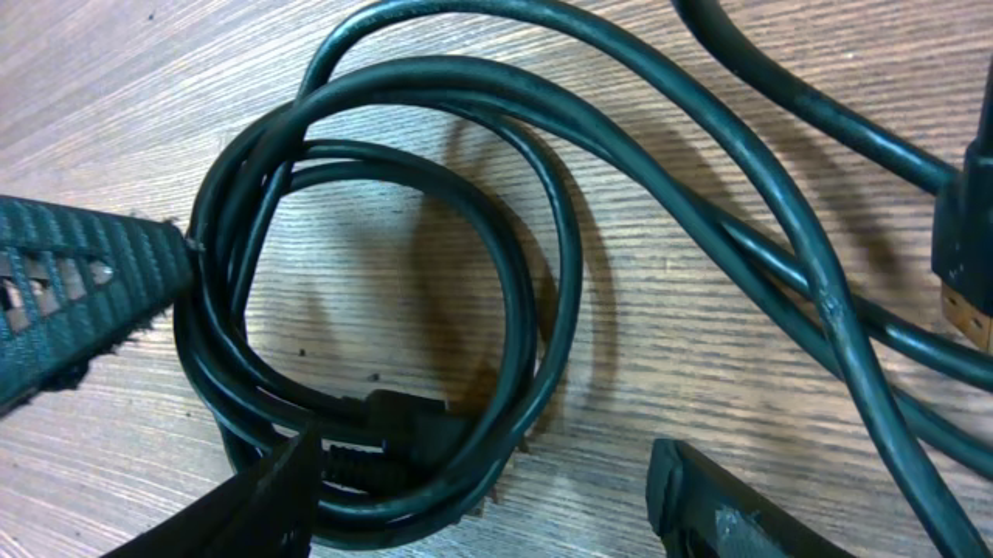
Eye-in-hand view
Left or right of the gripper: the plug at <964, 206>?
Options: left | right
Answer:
right
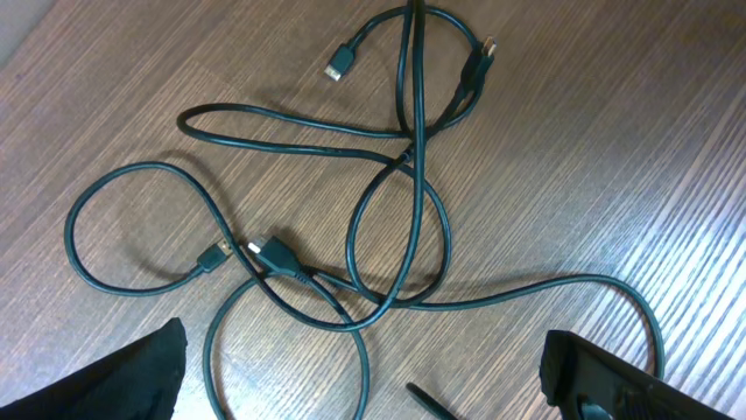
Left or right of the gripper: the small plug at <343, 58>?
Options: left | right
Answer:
left
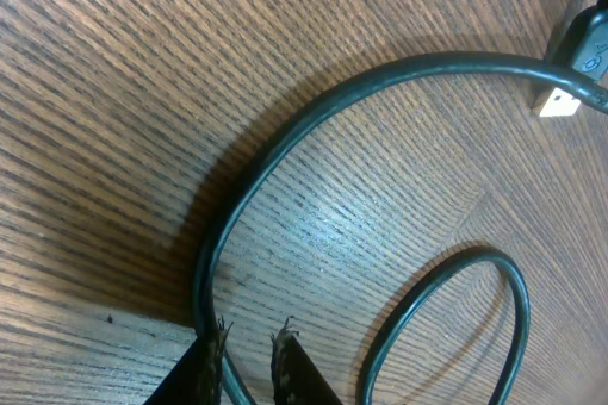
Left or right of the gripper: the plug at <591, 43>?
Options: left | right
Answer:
right
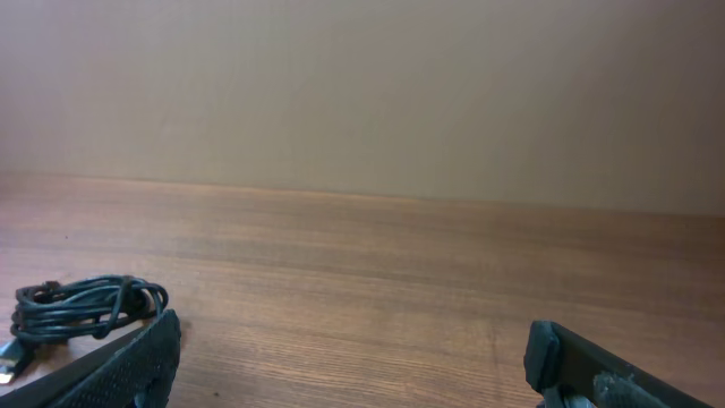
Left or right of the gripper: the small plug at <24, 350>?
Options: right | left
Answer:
left
